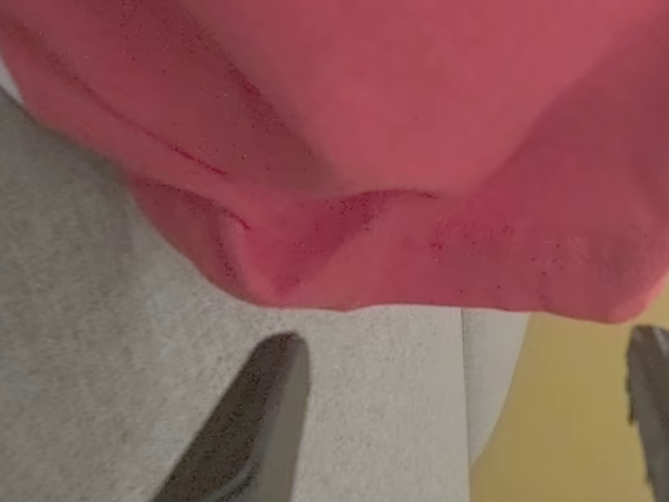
Operator: Distance from camera: which is greater, point (x=60, y=131) or point (x=116, y=208)?
Robot: point (x=116, y=208)
Operator: How much distance separates the camera from point (x=48, y=210)? (in cm) Roughly is fine.
Robot: 14 centimetres
Operator: Which is farther from the spot the photo was taken from, point (x=626, y=2) or point (x=60, y=299)?
Robot: point (x=60, y=299)
Operator: Let me know the depth of point (x=23, y=205). (in cm) Roughly is fine.
Robot: 14 centimetres
Operator: Can you tell how far point (x=159, y=184) is from the camera? (in cm) Roughly is fine.
Robot: 15 centimetres
